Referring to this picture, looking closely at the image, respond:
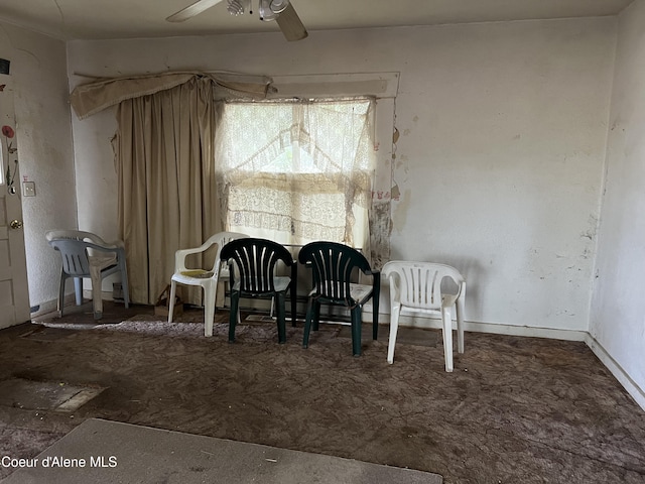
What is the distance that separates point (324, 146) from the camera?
13.1ft

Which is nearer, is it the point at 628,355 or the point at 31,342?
the point at 628,355

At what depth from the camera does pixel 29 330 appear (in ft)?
12.4

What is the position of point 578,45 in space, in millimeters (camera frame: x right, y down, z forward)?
(1931, -1476, 3471)

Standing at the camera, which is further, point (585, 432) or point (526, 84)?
point (526, 84)

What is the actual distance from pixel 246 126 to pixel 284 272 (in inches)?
53.3

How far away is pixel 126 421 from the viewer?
2459 millimetres

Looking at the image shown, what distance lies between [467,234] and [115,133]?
337cm

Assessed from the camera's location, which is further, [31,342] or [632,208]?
[31,342]

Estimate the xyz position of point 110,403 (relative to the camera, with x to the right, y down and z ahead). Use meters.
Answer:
(-1.22, 0.93, 2.65)

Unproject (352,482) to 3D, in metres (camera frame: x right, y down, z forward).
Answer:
(0.13, 1.04, 1.99)

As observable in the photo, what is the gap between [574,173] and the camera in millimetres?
3604

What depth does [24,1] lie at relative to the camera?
10.9 feet

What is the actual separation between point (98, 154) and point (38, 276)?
126cm

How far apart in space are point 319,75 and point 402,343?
233 centimetres

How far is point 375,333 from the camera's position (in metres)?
3.70

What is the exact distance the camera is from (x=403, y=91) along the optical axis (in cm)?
382

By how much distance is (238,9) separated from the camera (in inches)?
93.7

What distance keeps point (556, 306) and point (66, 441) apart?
139 inches

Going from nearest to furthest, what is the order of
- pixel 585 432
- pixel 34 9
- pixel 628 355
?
pixel 585 432
pixel 628 355
pixel 34 9

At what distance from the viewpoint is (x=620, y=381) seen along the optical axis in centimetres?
299

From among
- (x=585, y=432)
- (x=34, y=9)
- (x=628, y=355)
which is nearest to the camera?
(x=585, y=432)

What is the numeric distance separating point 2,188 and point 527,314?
4.40 m
